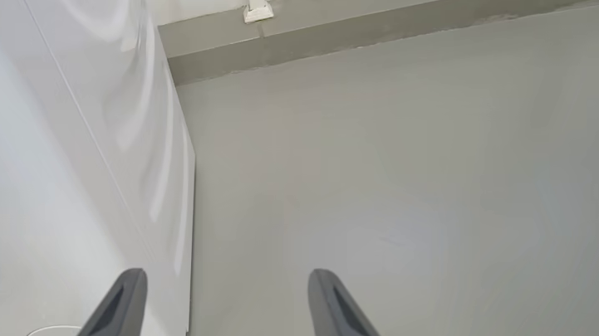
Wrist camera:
In the actual world, the washing machine near (14, 166) is how far from point (58, 170)? Answer in centimetres.
2.7 cm

In the actual world, point (87, 254) is how far from point (141, 104)? Answer in centimetres.
18.8 cm

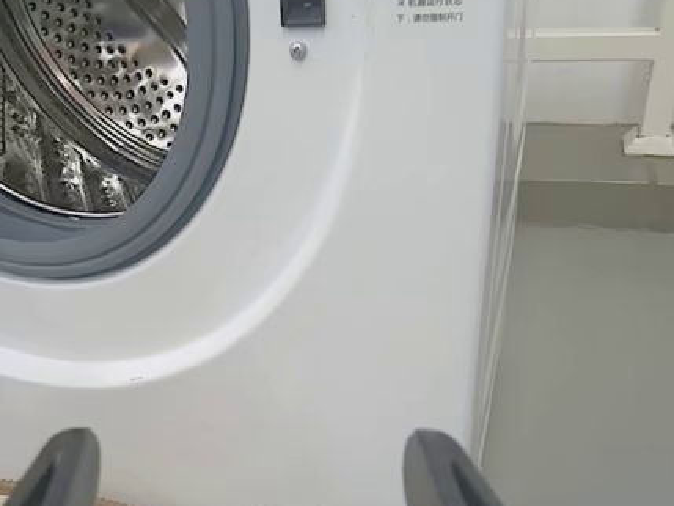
In the actual world, point (165, 112) is how far from point (657, 217)? Answer in centimetres.
67.7 cm

In the actual world, point (630, 85) is how far from point (418, 406)? Answer in centimetres.
86.9 cm

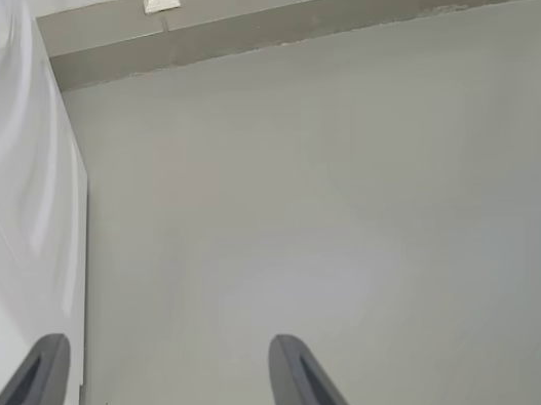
In the actual world, point (293, 260) is how far from point (64, 35)? Answer in centimetres.
66.5 cm

In the actual world, point (186, 17) is how far from point (360, 135)? Answer in centimetres.
42.4 cm

